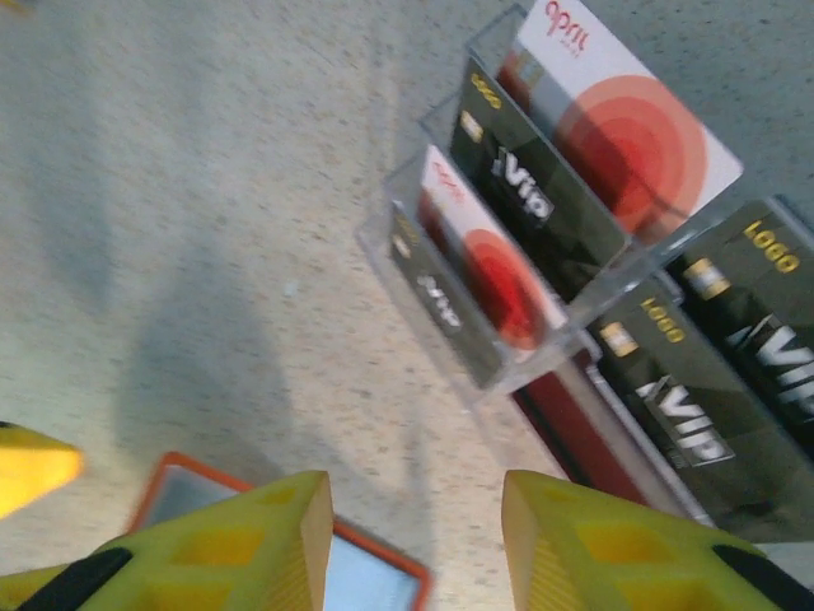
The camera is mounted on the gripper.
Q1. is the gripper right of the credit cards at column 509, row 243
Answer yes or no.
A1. no

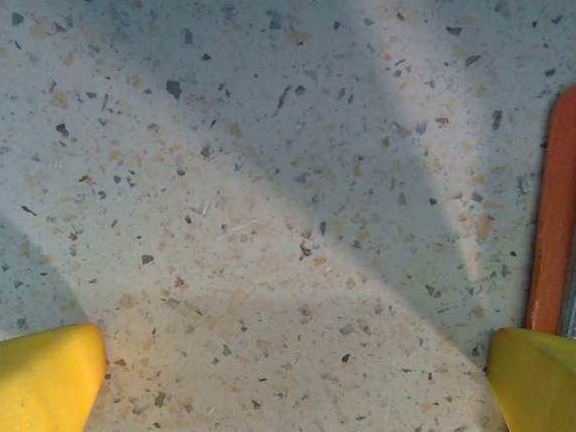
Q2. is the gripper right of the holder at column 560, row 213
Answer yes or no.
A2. no

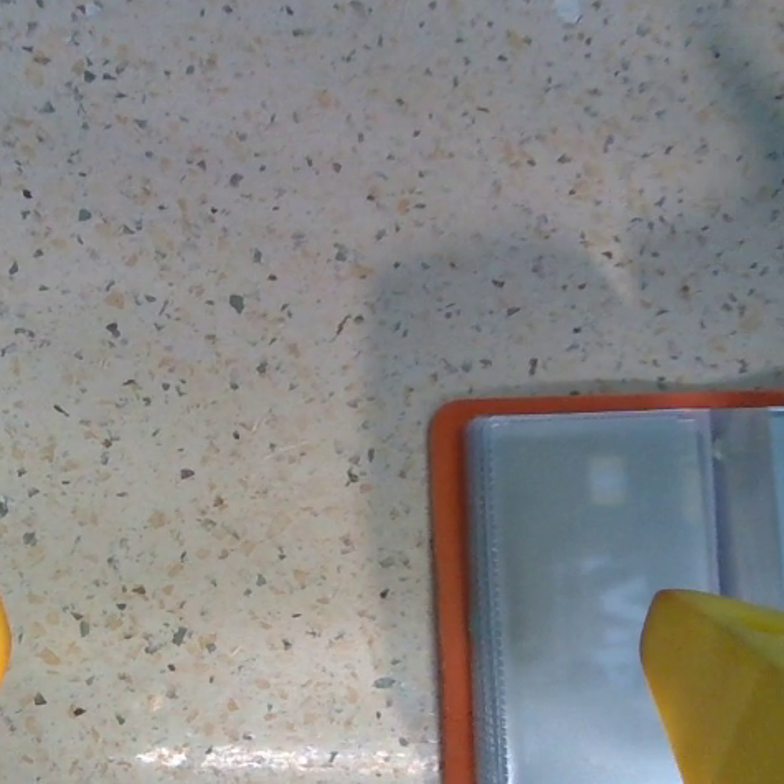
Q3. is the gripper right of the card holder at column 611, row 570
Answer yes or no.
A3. no

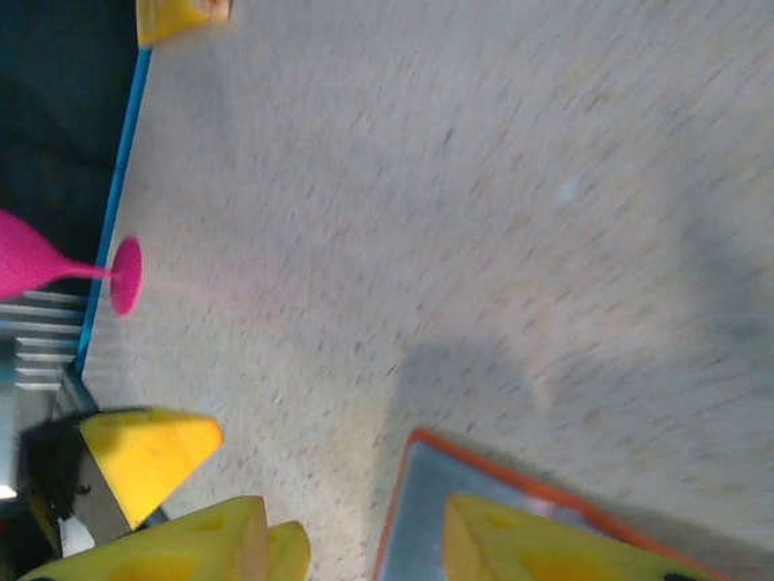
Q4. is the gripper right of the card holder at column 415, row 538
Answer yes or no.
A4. no

